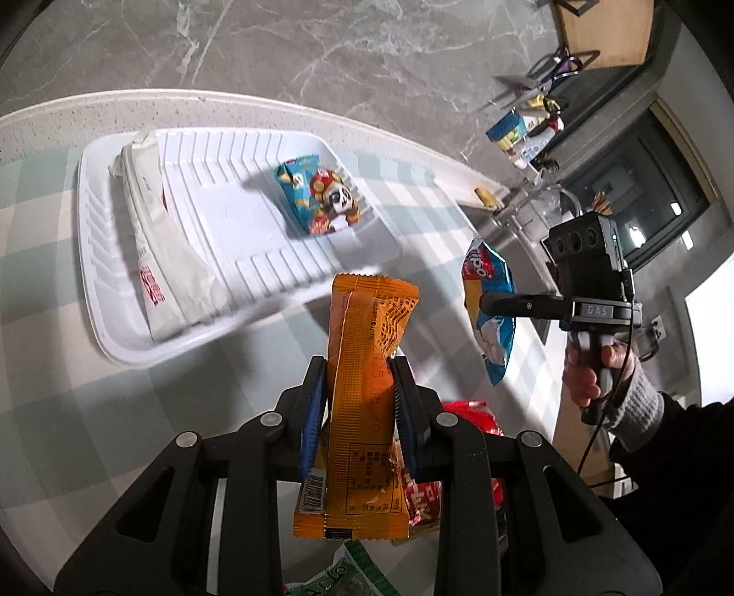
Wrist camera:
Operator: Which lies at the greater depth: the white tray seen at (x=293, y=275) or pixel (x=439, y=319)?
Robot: That's pixel (x=439, y=319).
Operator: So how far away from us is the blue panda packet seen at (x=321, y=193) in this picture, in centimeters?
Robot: Depth: 27.9 centimeters.
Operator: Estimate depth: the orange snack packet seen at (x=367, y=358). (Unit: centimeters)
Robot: 10.9 centimeters, roughly.
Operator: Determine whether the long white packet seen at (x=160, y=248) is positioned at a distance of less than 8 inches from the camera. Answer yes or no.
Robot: yes
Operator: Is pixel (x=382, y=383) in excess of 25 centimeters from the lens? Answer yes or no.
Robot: no
